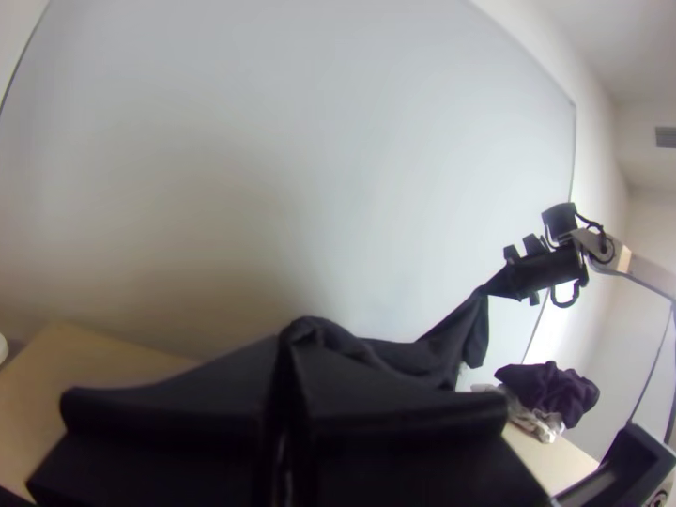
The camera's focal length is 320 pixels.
**What is the direct line distance between pixel column 188, row 83 and pixel column 40, row 186 (metres)?**
0.413 m

**Depth to pixel column 183, row 158, please. Use metres.**
0.601 m

**In this picture, how far from the camera is pixel column 407, row 217 (metres)?**
0.815 m

**What depth does the camera see pixel column 144, row 180 at (metres)?**
0.575 m

